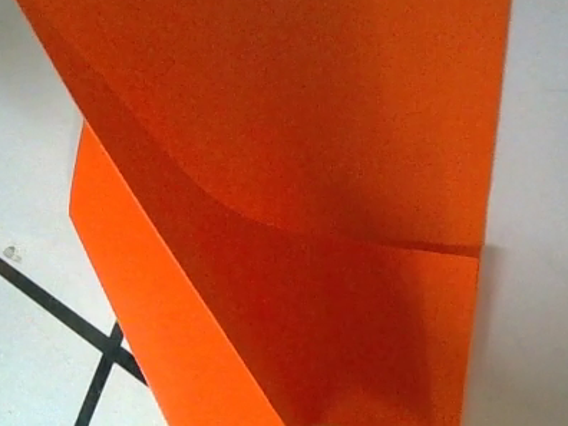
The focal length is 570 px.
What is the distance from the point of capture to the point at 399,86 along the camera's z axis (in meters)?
0.10

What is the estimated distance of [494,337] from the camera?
3.50 inches

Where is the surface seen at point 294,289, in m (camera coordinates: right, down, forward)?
(0.002, 0.014, 0.103)

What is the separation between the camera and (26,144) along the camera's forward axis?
0.15 metres

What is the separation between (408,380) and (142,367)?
6.0cm

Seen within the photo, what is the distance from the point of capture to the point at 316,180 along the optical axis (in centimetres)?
10.8

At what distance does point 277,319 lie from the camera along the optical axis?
102 millimetres

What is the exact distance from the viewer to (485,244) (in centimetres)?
9.2

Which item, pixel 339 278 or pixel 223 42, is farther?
pixel 223 42

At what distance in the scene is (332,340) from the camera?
0.10 m

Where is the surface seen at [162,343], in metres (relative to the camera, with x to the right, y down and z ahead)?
(-0.026, 0.028, 0.121)

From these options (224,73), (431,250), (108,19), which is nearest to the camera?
(431,250)

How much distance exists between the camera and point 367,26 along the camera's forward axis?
0.11 metres

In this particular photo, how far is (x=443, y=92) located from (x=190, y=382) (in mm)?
75

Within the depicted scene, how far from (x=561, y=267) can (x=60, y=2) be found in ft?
0.45

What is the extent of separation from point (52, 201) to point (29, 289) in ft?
0.08

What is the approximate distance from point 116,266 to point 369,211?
6.2 cm

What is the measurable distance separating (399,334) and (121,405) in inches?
2.64

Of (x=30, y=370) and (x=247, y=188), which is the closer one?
(x=247, y=188)

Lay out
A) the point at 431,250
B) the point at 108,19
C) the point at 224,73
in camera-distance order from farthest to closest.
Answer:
the point at 108,19 > the point at 224,73 > the point at 431,250

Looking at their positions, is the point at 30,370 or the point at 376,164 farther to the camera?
the point at 30,370

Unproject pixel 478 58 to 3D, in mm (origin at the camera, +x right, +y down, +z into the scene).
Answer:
(33, -26, 98)

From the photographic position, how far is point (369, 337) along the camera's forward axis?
0.10 m
